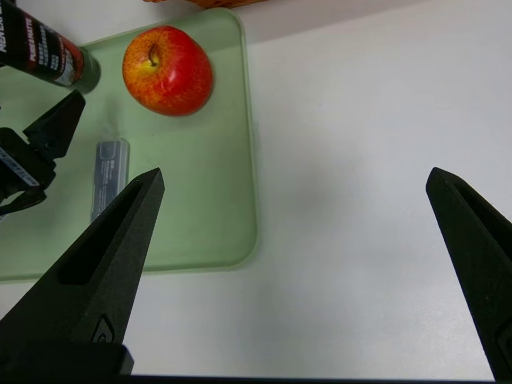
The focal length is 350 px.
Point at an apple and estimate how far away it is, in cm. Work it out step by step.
Location: (167, 73)
Edge pixels: (138, 101), (196, 43)
Apparent size = √((196 - 138)² + (101 - 43)²) = 82 px
True size ≈ 7.4 cm
Distance from the camera = focal length × true size / apparent size = 350 × 7.4 / 82 = 31.6 cm
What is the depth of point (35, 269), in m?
0.40
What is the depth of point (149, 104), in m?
0.31
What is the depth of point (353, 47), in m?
0.33
